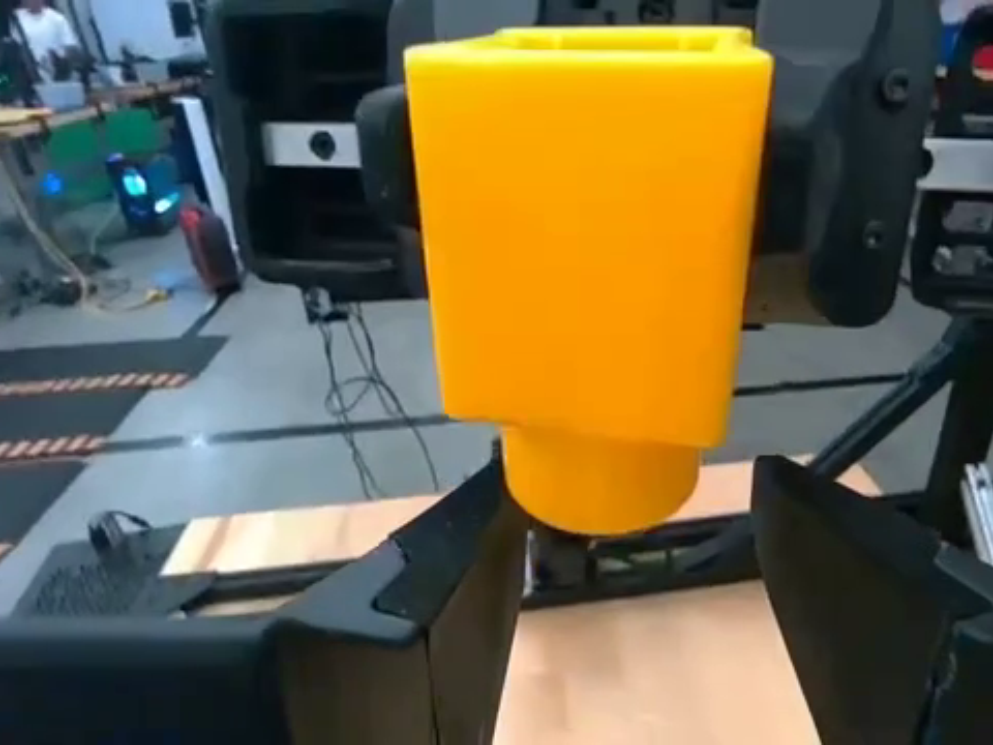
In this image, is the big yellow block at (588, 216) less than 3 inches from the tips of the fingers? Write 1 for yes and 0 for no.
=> 1
